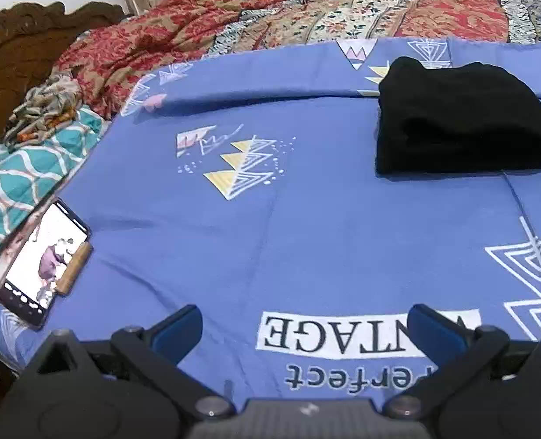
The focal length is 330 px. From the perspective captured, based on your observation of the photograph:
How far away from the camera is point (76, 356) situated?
0.242ft

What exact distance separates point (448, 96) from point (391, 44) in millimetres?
278

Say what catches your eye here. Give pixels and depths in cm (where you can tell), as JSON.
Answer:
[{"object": "teal quilt", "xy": [2, 189]}, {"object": "lit phone", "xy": [44, 257], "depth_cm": 34.4}, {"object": "blue patterned bedsheet", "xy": [300, 216], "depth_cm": 32.5}, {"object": "black pants", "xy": [468, 118], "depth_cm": 28.1}]

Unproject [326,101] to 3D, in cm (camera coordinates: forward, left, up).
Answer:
(51.6, -8.9, 19.7)

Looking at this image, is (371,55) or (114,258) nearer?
(114,258)

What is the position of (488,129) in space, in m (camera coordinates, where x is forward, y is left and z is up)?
(0.267, -0.216, 0.095)

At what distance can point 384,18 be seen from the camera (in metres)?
0.55

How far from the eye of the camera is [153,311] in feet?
0.92

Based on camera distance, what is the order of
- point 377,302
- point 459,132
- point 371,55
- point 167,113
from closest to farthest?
1. point 377,302
2. point 459,132
3. point 371,55
4. point 167,113

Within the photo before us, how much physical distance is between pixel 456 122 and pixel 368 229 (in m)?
0.15

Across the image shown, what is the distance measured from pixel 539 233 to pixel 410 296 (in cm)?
14.2

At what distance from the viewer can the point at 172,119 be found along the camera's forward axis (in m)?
0.65

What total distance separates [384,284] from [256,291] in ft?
0.34

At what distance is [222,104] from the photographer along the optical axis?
1.977 feet

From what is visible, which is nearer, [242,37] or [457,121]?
[457,121]

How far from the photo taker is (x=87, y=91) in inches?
29.57

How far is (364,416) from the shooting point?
0.05 m

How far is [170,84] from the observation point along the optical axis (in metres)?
0.69
